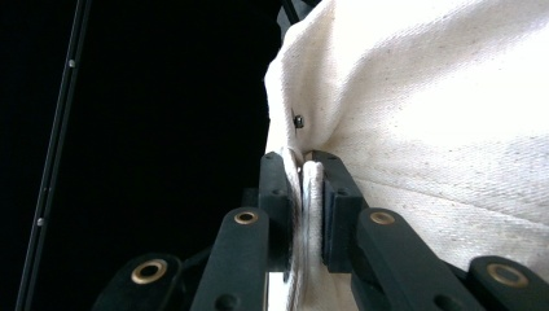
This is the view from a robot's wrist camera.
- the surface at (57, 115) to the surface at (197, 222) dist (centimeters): 59
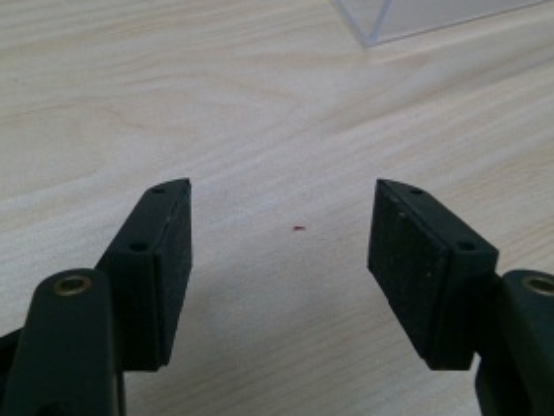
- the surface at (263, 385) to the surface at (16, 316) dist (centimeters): 7
